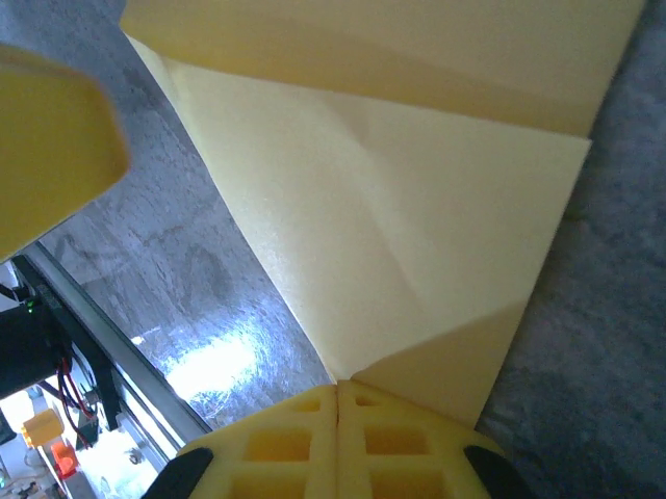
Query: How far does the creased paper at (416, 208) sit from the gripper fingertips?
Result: 0.053 m
